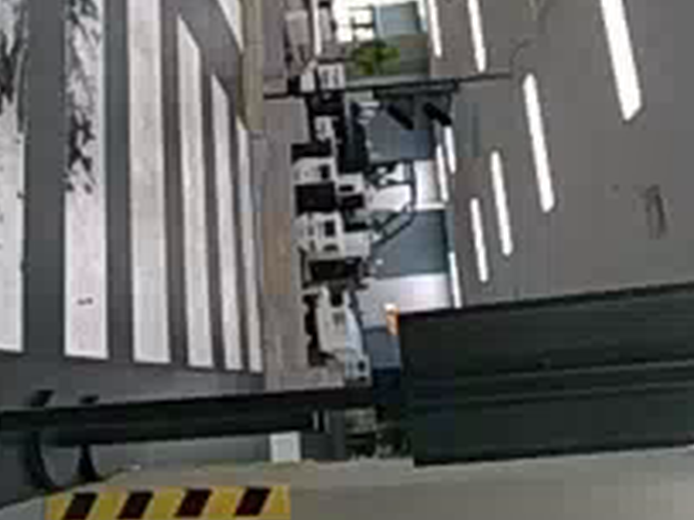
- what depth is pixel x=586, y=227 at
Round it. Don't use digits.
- five hundred ninety-four centimetres
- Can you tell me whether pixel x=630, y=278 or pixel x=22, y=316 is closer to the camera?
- pixel x=22, y=316
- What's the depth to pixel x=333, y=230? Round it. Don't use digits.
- one thousand twelve centimetres
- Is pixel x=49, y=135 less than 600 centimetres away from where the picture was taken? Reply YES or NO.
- YES
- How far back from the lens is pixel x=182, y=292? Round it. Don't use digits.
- four hundred twenty-seven centimetres
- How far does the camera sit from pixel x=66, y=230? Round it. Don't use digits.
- two hundred seventy centimetres
